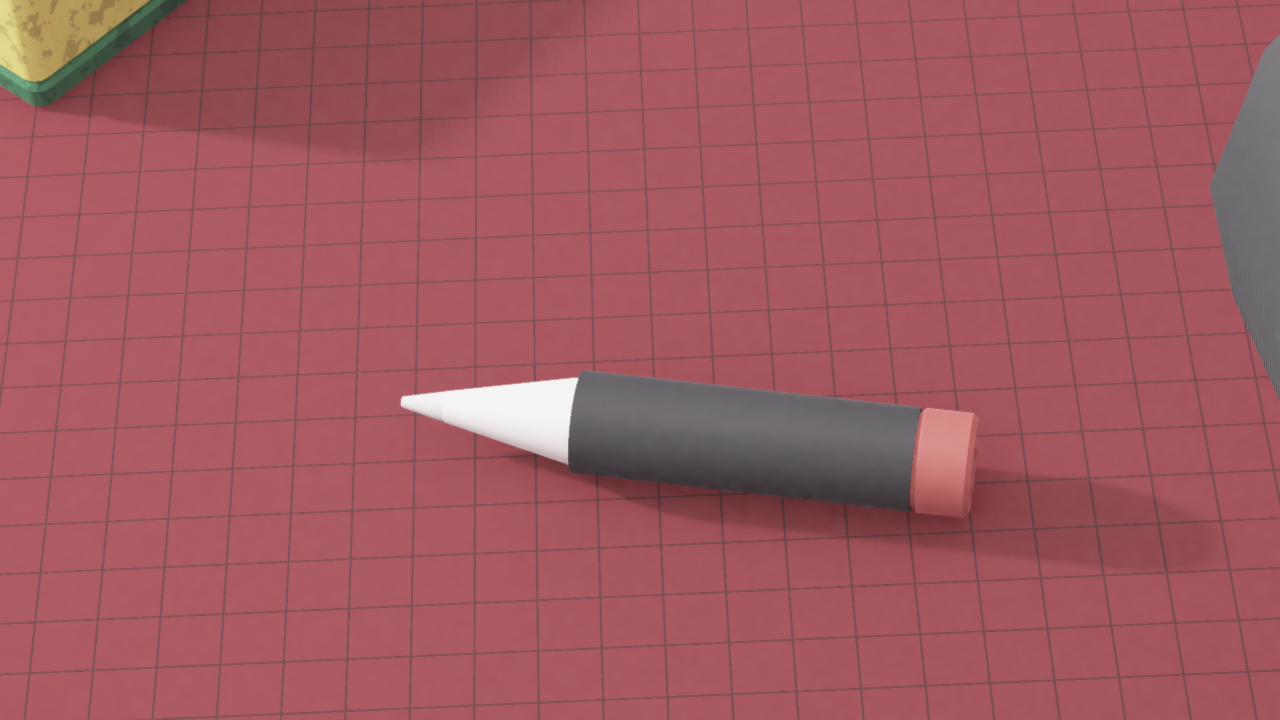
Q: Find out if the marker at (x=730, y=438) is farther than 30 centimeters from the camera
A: Yes
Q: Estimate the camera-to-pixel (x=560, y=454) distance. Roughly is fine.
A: Roughly 62 centimeters
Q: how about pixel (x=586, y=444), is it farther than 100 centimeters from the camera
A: No
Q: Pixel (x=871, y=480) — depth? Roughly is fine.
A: Roughly 61 centimeters
